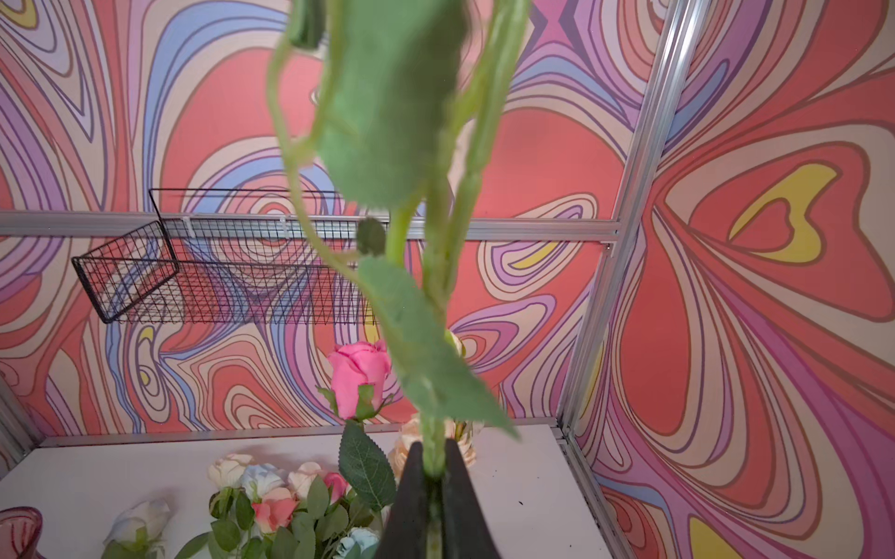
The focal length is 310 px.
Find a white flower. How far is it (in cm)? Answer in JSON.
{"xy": [225, 472], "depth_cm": 56.9}
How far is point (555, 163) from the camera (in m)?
0.539
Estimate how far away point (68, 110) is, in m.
0.468
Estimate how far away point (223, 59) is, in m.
0.463
